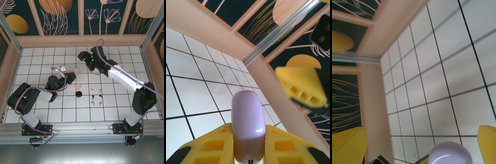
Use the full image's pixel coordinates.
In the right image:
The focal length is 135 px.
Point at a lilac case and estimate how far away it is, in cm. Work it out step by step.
Position in the image: (450, 153)
Opposite edges: (430, 152), (469, 152)
Apparent size = 469 − 430 = 39 px
True size ≈ 4.3 cm
Distance = focal length × true size / apparent size = 135 × 4.3 / 39 = 14.9 cm
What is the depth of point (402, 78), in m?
0.54
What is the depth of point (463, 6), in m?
0.32
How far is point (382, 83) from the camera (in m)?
0.71
